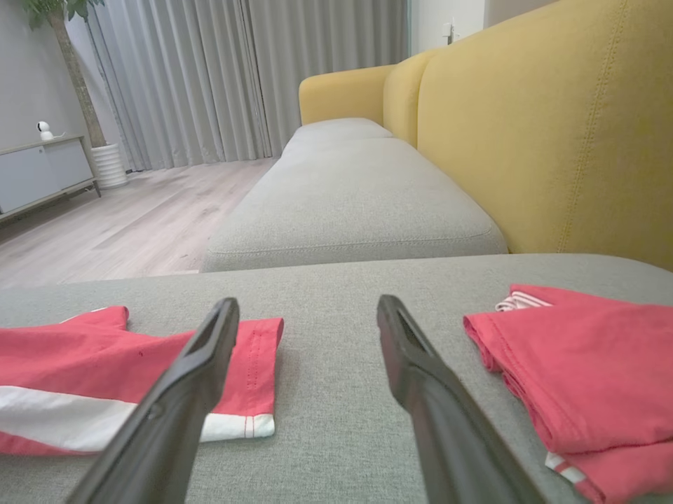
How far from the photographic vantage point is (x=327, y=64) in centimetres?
333.7

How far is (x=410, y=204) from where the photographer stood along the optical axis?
0.672 meters

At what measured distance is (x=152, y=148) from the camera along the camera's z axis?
11.851 feet

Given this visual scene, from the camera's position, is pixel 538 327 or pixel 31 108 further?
pixel 31 108

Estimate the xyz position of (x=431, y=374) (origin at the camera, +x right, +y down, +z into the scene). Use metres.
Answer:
(0.021, 0.027, 0.077)

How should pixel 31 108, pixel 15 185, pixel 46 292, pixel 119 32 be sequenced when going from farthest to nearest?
pixel 119 32 > pixel 31 108 > pixel 15 185 > pixel 46 292

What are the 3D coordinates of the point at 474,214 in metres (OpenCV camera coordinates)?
(0.246, -0.066, 0.650)

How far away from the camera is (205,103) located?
344.2 cm

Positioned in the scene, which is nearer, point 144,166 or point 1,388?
point 1,388

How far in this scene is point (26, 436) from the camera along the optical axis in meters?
0.182

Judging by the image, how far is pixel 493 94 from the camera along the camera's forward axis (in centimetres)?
74.2

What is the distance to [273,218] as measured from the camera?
0.668 m

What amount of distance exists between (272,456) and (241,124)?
147.08 inches

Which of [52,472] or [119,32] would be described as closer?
[52,472]

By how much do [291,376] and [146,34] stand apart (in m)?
4.054

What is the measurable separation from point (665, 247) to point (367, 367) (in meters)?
0.540

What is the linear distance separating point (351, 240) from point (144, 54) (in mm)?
3773

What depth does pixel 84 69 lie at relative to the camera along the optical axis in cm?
304.0

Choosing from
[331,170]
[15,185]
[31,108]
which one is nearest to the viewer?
[331,170]

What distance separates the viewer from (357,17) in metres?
3.204

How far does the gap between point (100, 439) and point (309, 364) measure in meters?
0.145

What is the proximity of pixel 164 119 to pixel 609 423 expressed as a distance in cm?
410.4

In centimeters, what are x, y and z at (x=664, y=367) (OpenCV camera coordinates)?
(19.6, 6.9, 21.2)
